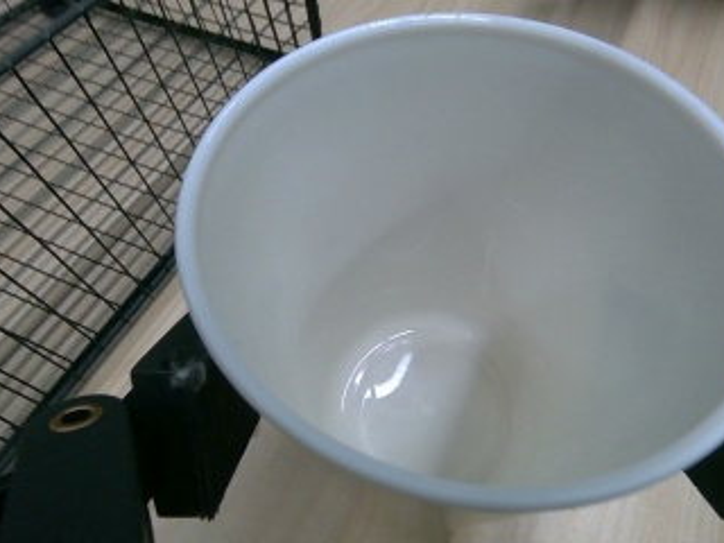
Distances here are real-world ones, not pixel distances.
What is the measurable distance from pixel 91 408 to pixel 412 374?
0.090 metres

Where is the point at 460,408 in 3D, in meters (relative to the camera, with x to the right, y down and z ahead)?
(0.027, 0.037, 0.133)

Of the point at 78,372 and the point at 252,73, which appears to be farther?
the point at 252,73

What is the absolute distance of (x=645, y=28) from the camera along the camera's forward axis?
29.8 cm

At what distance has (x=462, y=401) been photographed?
0.134 metres

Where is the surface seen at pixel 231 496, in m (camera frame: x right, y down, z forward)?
(-0.044, 0.076, 0.170)

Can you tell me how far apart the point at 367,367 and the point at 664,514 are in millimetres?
115

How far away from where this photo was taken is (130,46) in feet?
0.995

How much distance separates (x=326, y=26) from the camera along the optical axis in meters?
0.311

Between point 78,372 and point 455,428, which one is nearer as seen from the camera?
point 455,428

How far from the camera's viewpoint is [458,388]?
0.449 ft

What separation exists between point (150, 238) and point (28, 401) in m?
0.079

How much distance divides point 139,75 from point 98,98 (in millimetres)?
25

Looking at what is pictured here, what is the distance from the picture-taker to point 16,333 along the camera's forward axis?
0.205 meters

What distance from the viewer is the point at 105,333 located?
0.643 ft

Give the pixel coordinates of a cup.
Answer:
[487,259]

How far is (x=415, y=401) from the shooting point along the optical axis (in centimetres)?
13.5

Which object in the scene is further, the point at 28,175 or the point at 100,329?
the point at 28,175
